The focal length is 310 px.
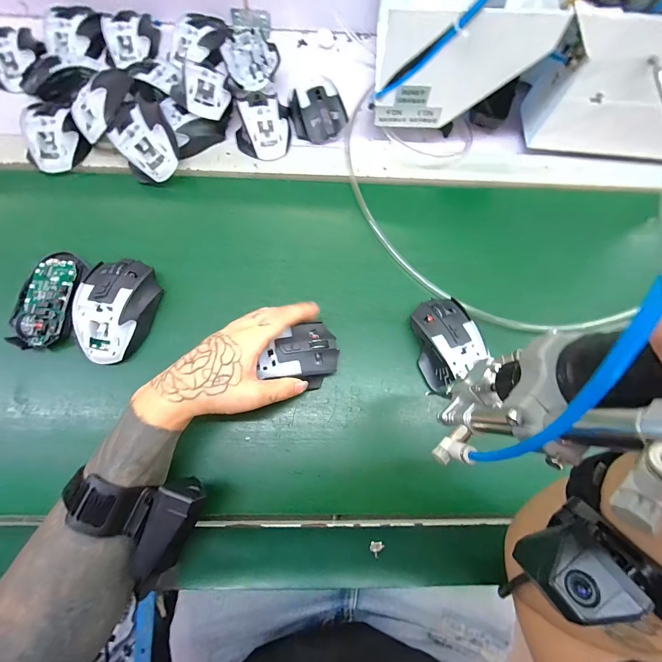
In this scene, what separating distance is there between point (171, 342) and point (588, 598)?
38.3 cm

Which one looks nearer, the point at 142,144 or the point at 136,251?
the point at 142,144

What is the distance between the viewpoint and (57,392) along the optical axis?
0.330 metres

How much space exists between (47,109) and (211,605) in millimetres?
658

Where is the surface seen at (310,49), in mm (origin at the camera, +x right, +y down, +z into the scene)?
(-32, -449, 500)

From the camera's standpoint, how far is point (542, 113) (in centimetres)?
40.3

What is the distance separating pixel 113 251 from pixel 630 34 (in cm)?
64.5

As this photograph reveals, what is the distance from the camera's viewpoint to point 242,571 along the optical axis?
285 mm

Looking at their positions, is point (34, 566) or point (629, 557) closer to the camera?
point (629, 557)

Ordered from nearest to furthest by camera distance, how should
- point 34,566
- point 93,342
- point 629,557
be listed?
point 629,557, point 34,566, point 93,342

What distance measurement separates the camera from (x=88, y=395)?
1.084 feet

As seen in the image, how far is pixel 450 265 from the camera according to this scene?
23.09 inches

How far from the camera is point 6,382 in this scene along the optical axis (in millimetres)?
332

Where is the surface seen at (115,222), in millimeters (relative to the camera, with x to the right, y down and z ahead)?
(-309, -155, 449)

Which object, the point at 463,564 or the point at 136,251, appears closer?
the point at 463,564

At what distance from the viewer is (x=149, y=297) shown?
346 mm

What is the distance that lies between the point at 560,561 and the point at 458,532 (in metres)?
0.195

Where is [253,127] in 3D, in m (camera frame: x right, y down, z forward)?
(-0.102, -0.266, 0.412)

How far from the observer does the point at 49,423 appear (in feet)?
1.055

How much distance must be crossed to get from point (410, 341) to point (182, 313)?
276 millimetres

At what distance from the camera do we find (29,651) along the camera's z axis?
20.5 cm

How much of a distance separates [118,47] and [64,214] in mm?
261

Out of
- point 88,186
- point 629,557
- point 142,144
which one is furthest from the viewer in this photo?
point 88,186
